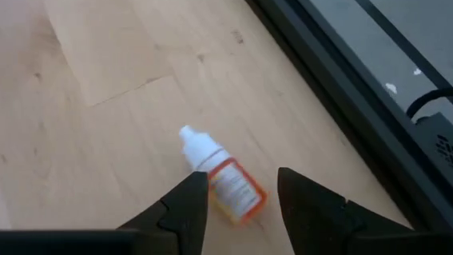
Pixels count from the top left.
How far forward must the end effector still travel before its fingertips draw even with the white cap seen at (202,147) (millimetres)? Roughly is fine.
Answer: 8 mm
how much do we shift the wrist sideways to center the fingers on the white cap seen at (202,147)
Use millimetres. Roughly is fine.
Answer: left: 17 mm
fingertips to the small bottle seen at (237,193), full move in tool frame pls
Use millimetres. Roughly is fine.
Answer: left: 3 mm / down: 3 mm / back: 7 mm
